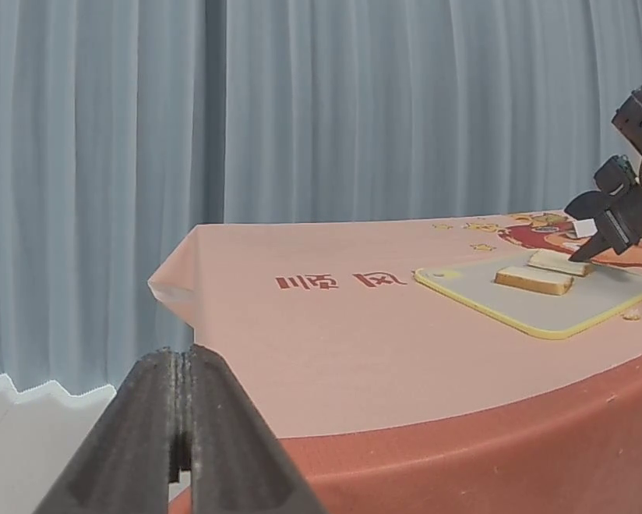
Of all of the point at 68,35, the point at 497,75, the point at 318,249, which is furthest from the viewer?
the point at 497,75

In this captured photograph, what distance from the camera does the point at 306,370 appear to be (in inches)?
11.47

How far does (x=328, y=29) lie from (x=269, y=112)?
1.120ft

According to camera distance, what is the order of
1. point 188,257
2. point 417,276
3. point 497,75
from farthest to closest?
point 497,75 → point 188,257 → point 417,276

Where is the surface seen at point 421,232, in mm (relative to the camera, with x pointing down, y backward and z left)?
(-39, -741, -174)

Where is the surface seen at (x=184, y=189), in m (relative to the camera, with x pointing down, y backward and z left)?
(-0.185, -1.114, 0.384)

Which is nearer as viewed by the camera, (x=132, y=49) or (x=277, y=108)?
(x=132, y=49)

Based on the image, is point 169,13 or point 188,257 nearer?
point 188,257

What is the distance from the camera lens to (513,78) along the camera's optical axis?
1412 mm

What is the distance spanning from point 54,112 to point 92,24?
30.1 cm

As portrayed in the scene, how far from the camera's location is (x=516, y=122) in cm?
146.2

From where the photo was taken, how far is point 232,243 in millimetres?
611

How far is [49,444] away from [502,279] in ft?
4.03

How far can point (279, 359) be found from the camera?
0.994ft

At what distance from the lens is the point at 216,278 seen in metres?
0.46

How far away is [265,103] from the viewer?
115.5 centimetres

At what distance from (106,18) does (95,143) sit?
39.0cm

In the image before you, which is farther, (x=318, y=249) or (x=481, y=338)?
(x=318, y=249)

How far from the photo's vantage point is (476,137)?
1.43 meters

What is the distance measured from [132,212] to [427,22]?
3.733ft

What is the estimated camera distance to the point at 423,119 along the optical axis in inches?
52.61

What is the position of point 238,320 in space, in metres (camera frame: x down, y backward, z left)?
(0.057, -0.358, 0.069)

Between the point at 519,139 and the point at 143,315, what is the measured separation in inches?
56.46
